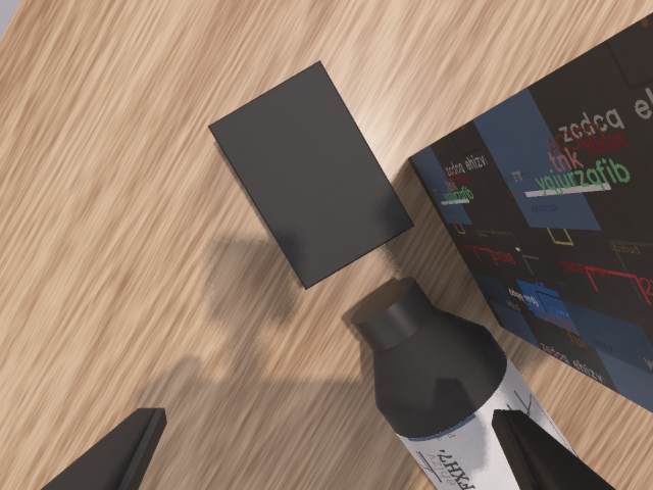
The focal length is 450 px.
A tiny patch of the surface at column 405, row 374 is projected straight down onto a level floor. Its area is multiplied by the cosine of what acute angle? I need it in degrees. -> 42
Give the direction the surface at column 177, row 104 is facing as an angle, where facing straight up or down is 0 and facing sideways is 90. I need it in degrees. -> 0
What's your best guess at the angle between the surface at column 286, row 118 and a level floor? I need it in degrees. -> 0
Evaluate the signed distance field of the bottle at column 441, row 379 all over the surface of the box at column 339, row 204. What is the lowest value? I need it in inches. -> 0.7
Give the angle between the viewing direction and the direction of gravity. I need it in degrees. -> 4
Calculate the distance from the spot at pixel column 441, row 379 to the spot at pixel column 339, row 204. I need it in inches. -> 2.9
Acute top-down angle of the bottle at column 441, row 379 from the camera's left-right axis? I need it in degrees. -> 54
